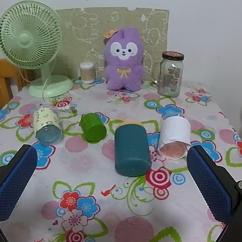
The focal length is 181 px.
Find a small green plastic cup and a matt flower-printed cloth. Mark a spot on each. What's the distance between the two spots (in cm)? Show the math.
Small green plastic cup: pixel (94, 128), depth ≈ 37.8 cm
Matt flower-printed cloth: pixel (83, 172), depth ≈ 31.7 cm
Difference in the image plane ≈ 7.8 cm
Depth difference = 37.8 - 31.7 = 6.1 cm
Total distance = sqrt(difference in the image plane^2 + depth difference^2) = sqrt(7.8^2 + 6.1^2) = 9.9 cm
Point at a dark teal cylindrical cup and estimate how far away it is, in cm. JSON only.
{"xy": [132, 149], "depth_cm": 30.2}
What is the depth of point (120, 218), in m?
0.231
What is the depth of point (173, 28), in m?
0.620
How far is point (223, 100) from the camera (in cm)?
72.4
